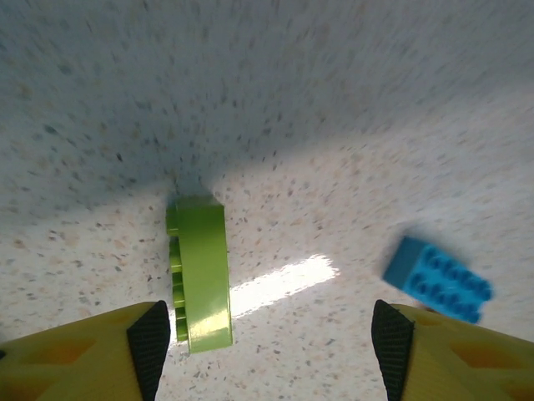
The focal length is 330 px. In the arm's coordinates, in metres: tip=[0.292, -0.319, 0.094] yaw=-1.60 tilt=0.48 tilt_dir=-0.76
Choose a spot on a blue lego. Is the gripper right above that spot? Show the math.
Blue lego: pixel (421, 271)
Spot straight below the gripper: (234, 268)
Offset right in the image: about 0.112 m
Offset up in the image: about -0.018 m
Image right, in the arm's axes = (cos(yaw), sin(yaw)) = (cos(-1.60), sin(-1.60)) = (-0.029, -1.000)
Image up, in the arm's axes = (-sin(yaw), cos(yaw)) = (1.000, -0.029)
Move = offset right * image right + offset up * image up = 0.112 * (-0.029, -1.000) + (-0.018) * (1.000, -0.029) = (-0.021, -0.111) m
Target = tip + move = (0.292, -0.319) + (-0.021, -0.111) = (0.271, -0.430) m
Distance to move = sqrt((-0.021)^2 + (-0.111)^2) = 0.113 m
Lined up (within 0.02 m)? 0.113 >= 0.02, so no
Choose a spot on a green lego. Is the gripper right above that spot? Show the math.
Green lego: pixel (195, 219)
Spot straight below the gripper: (234, 268)
Offset right in the image: about -0.016 m
Offset up in the image: about 0.023 m
Image right, in the arm's axes = (cos(yaw), sin(yaw)) = (cos(-1.60), sin(-1.60)) = (-0.029, -1.000)
Image up, in the arm's axes = (-sin(yaw), cos(yaw)) = (1.000, -0.029)
Move = offset right * image right + offset up * image up = -0.016 * (-0.029, -1.000) + 0.023 * (1.000, -0.029) = (0.023, 0.015) m
Target = tip + move = (0.292, -0.319) + (0.023, 0.015) = (0.315, -0.304) m
Distance to move = sqrt(0.023^2 + 0.015^2) = 0.027 m
Lined up (within 0.02 m)? 0.027 >= 0.02, so no
